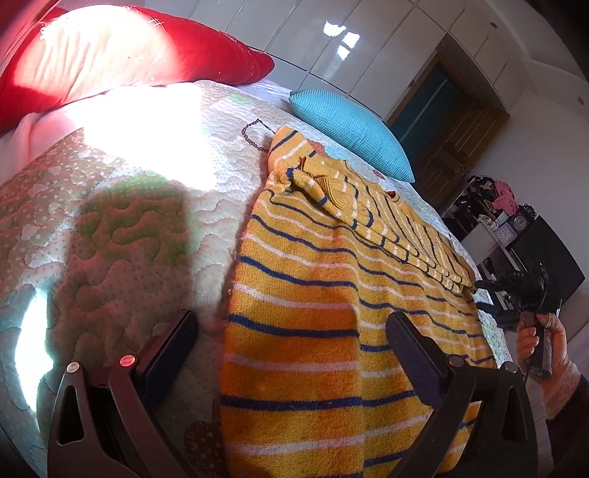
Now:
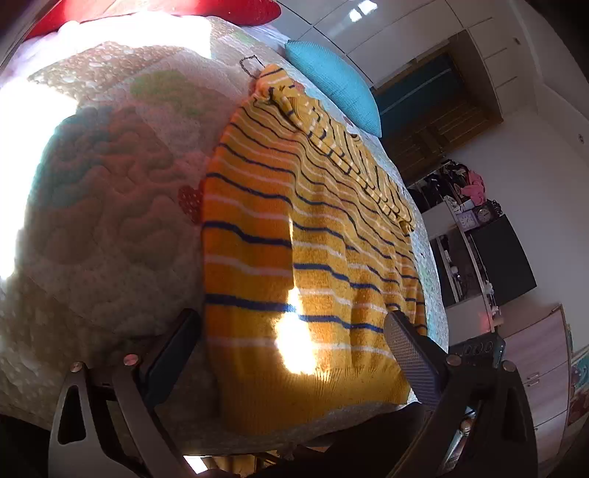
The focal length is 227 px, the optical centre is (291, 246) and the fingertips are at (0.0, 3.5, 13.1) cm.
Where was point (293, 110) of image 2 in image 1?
[326, 196]
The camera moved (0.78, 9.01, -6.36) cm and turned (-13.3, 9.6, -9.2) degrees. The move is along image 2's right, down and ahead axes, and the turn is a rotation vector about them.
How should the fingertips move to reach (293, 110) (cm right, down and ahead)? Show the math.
In image 1: (326, 196)
Lens distortion: too large to triangulate
Depth by eye: about 27.6 cm
Right of the camera: about 0.2 cm
Down from the camera: about -18.9 cm
From the fingertips = (right, down, depth) - fingertips = (0.2, -18.9, 27.6) - (0.0, 3.5, 13.1) = (0.2, -22.4, 14.5) cm
Is that point where the fingertips would close? no
